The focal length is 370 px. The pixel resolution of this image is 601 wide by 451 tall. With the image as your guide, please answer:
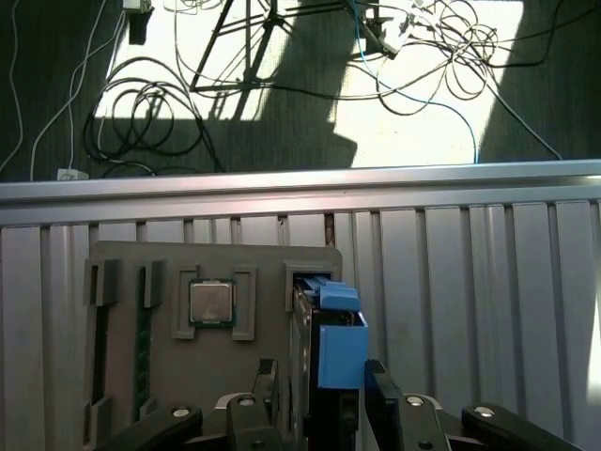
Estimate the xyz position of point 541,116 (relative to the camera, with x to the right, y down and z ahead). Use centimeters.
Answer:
(80.3, -37.9, 122.6)

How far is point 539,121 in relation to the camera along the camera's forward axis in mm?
1225

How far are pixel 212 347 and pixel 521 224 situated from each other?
286mm

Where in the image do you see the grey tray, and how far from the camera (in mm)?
(264, 262), 304 mm

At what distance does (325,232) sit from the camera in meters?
0.321

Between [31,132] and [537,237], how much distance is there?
4.582 ft

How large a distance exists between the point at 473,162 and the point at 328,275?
3.622 feet

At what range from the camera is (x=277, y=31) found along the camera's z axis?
1199mm

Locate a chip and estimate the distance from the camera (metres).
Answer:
(210,303), 0.293 metres

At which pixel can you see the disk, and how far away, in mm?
(329,352), 154 mm

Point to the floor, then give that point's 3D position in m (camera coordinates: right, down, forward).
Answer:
[281, 123], at (-0.062, -0.345, 1.199)

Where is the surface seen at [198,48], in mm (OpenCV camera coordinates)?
(-328, -587, 1188)

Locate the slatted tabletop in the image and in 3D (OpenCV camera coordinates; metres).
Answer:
[470, 310], at (0.147, 0.069, 0.321)

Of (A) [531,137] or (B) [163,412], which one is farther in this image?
(A) [531,137]

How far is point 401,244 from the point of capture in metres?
0.322

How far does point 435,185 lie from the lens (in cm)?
32.7

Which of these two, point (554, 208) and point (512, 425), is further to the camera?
point (554, 208)

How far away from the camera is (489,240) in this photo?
325 mm

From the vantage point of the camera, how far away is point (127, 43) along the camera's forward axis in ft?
3.875

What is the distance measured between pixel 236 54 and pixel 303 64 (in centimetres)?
22.1

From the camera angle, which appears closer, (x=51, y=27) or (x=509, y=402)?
(x=509, y=402)

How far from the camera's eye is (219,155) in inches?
46.74
